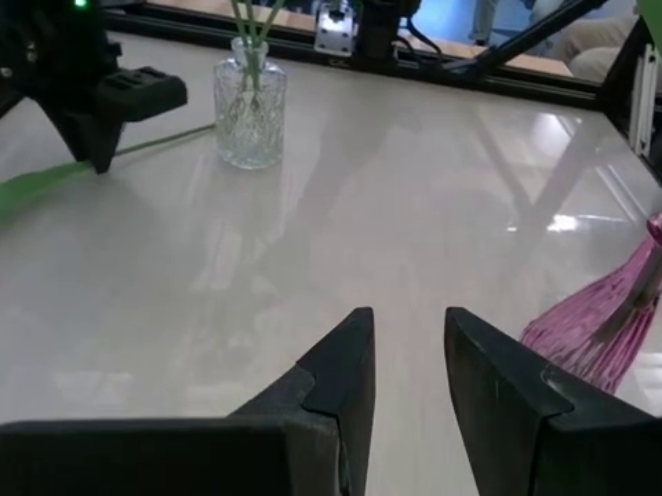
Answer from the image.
is the camera less than 4cm away from pixel x=509, y=361
(yes/no)

No

Could you estimate how far pixel x=506, y=73 is from the camera?

68.1cm

Distance of pixel x=264, y=325 from the lens?

32.2cm

I need to know: is pixel x=626, y=237 over 100cm from the camera? (yes/no)

No

Let me know the depth of pixel x=175, y=91.

34.6cm

